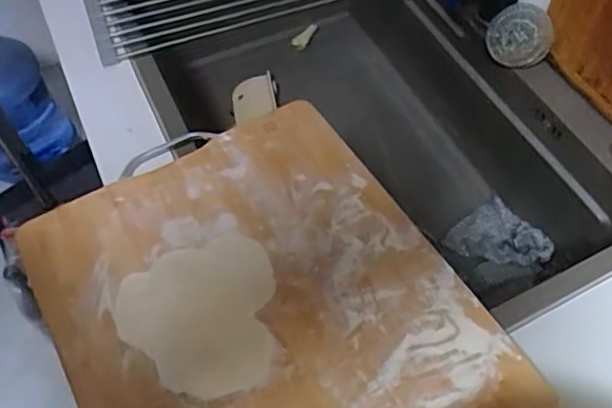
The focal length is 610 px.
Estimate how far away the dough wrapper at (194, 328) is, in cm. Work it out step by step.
Edge pixels: (213, 240), (213, 399)
Actual span ≈ 12.5 cm
Span in the image = 399 − 240 = 159 px
Distance from the camera = focal length × actual span ÷ span in the image = 610 × 12.5 ÷ 159 = 48.0 cm
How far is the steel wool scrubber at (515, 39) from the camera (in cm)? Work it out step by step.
Edge pixels: (484, 36), (554, 36)
Actual span ≈ 7.5 cm
Span in the image = 554 − 484 = 70 px
Distance from the camera = focal length × actual span ÷ span in the image = 610 × 7.5 ÷ 70 = 65.4 cm
